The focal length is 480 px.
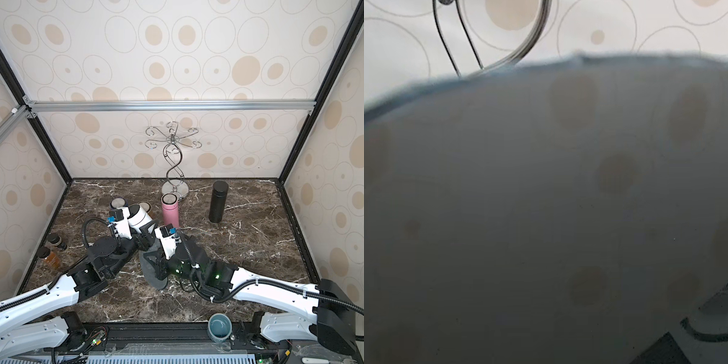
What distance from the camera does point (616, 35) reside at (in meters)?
0.603

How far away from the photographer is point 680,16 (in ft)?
1.991

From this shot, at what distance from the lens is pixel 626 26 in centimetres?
60.0

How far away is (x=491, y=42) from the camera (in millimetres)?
574

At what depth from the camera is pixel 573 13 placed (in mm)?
575

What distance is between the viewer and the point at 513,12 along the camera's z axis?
1.837ft
